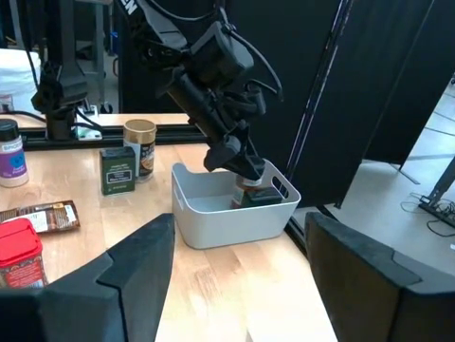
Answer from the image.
The distance from the gripper fingertips to the dark-lidded spice jar seen at (239, 193) is what?
=> 410 millimetres.
